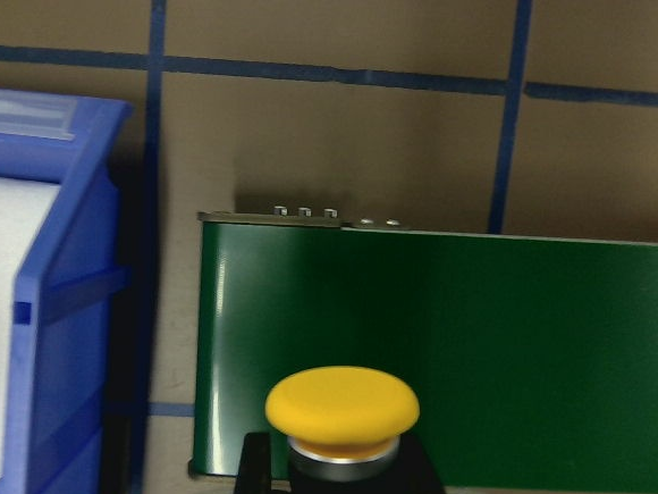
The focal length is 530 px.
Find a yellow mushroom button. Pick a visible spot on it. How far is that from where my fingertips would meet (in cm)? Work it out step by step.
Where the fingertips would meet: pixel (338, 463), depth ≈ 16.0 cm
Yellow mushroom button: pixel (342, 411), depth ≈ 14.0 cm
Ahead = object depth - fingertip depth = 14.0 - 16.0 = -2.0 cm
Right of the fingertips ≈ -0.1 cm
Down from the fingertips ≈ -2.1 cm
Total distance = sqrt(ahead^2 + right^2 + down^2) = sqrt((-2.0)^2 + (-0.1)^2 + (-2.1)^2) = 2.9 cm
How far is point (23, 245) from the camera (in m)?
0.336
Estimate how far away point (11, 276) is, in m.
0.339
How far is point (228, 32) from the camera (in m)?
0.346
